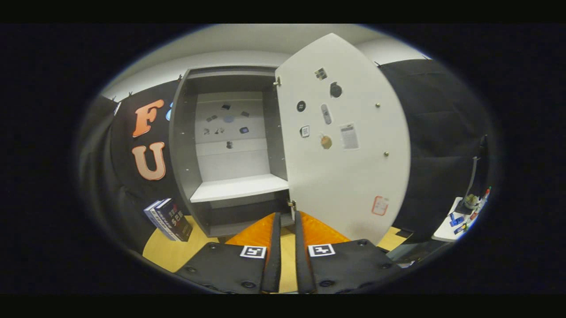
What's the z-distance of the surface at x=207, y=106 from the camera? Use a full sentence. -> The surface at x=207, y=106 appears at a camera distance of 59.3 cm.
What's the z-distance of the surface at x=379, y=229 from the camera? Use a full sentence. -> The depth of the surface at x=379, y=229 is 21.2 cm.
What's the range from the camera to the surface at x=240, y=135? Use a full sentence. -> Along the camera's viewing axis, the surface at x=240, y=135 is 67.9 cm out.
Distance of the surface at x=350, y=173 from the lens? Use a full sentence. -> The z-distance from the camera to the surface at x=350, y=173 is 27.0 cm.
Find which of the surface at x=324, y=151 and the surface at x=345, y=158 lies farther from the camera. Use a full sentence. -> Of the pair the surface at x=324, y=151 and the surface at x=345, y=158, the one farther out is the surface at x=324, y=151.
